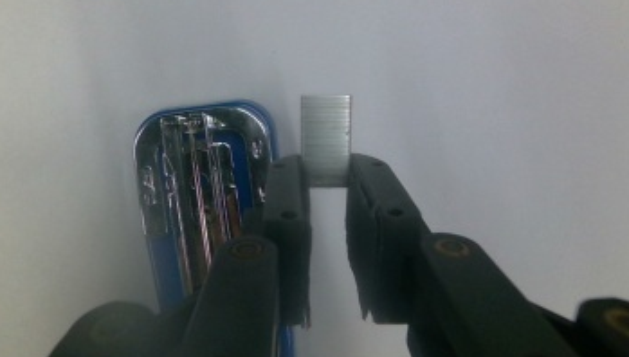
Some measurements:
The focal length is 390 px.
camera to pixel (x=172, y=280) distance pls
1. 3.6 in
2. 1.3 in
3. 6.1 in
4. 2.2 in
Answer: 3
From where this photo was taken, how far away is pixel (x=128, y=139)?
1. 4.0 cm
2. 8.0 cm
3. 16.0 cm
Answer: 3
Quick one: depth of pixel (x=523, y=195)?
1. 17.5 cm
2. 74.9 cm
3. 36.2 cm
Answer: 1
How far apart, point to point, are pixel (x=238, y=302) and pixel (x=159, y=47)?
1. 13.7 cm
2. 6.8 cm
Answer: 1
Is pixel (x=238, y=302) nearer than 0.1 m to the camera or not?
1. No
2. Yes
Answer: 2
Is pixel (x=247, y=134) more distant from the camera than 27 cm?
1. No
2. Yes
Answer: 1
